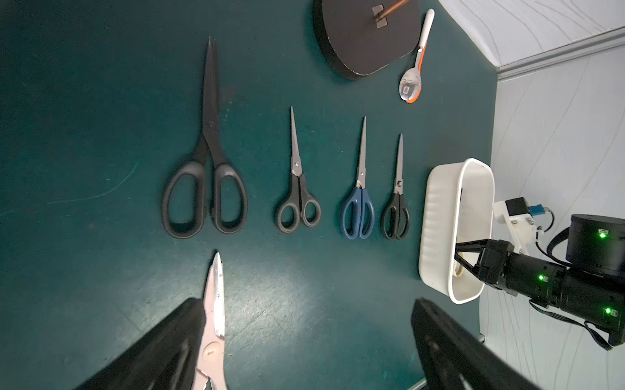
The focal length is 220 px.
Prompt: I need to line up with the black scissors at pixel [209, 147]. How far sideways?
A) left by 3.7 inches
B) right by 3.7 inches
Response: A

Prompt: Where is the blue-handled scissors at pixel [361, 228] left-right relative to the gripper fingers, and how far?
A) right by 3.0 inches
B) left by 3.0 inches
Response: A

Prompt: How far do the fingertips need to slide left or right to match up with the white storage box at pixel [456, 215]?
A) left by 9.7 inches
B) right by 9.7 inches
Response: B

Prompt: How far forward until the jaws are level with the blue-handled scissors at pixel [361, 228]?
A) 7.7 inches
B) 3.9 inches
C) 15.1 inches
Response: A

